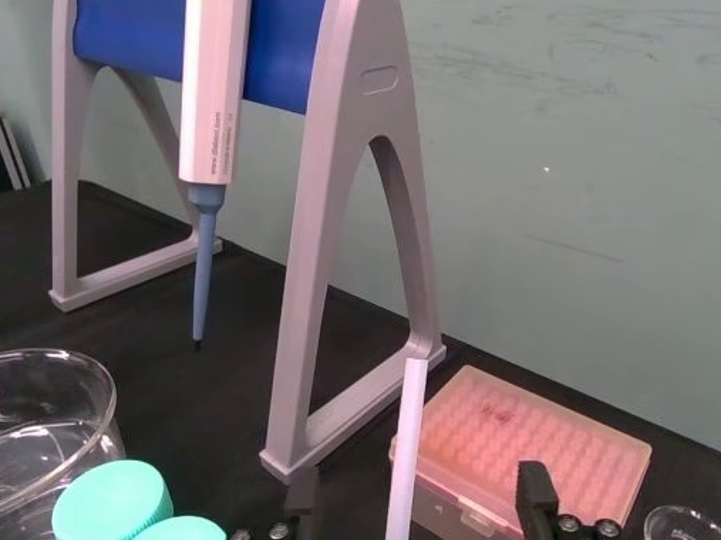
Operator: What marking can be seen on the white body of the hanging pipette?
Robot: It has small dark printed text running lengthwise near its lower end.
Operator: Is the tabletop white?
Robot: No, it is black.
Operator: Can you measure the point at [406, 435] to the spot at [239, 468]?
Robot: ~21.2 centimeters.
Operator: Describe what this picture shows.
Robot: A pipette hangs from a grey and blue stand on a black surface, with a pink box, a clear glass container and teal caps nearby.
